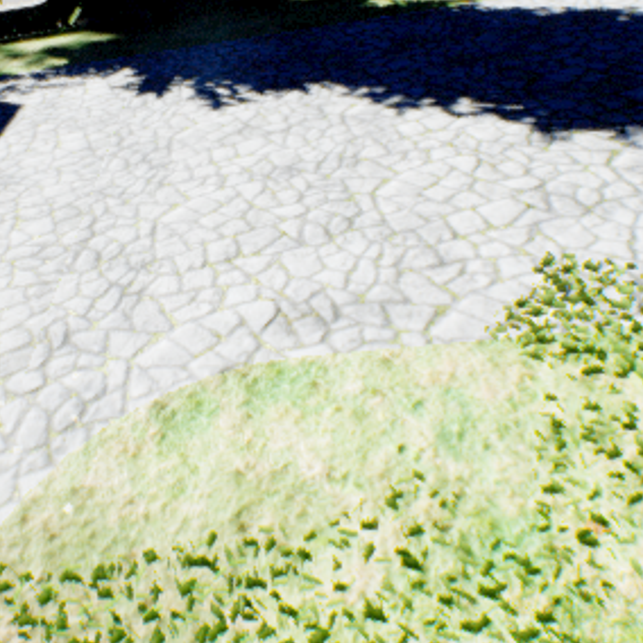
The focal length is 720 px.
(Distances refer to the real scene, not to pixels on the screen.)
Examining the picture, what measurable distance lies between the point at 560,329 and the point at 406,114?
4.79 meters

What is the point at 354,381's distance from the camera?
6.03m

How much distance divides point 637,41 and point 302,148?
5.68 meters

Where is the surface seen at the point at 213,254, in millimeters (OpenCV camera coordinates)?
(-1149, -724, 7621)

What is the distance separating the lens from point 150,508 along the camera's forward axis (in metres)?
5.14

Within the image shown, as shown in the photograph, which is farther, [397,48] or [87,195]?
[397,48]

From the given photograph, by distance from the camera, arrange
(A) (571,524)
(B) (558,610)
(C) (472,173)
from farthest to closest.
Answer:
(C) (472,173), (A) (571,524), (B) (558,610)

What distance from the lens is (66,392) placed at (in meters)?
6.05

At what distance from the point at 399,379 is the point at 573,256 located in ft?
7.31

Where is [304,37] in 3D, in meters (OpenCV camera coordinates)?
(-0.30, -5.58, 13.70)

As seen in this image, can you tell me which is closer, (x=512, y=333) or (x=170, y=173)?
(x=512, y=333)

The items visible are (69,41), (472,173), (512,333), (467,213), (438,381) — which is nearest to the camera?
(438,381)

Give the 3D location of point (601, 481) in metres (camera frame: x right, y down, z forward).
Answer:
(1.65, 0.91, 5.25)

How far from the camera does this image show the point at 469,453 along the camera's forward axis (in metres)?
5.44

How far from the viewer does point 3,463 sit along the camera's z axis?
5.47 m

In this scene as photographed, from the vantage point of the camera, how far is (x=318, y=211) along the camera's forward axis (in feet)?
26.8

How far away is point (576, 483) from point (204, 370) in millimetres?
2739

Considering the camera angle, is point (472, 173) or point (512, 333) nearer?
point (512, 333)

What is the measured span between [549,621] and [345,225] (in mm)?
4328

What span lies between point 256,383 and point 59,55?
12.0 meters

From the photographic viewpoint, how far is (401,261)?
7.30 meters

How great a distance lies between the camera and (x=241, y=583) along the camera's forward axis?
468cm

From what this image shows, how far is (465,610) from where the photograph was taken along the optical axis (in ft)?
15.1
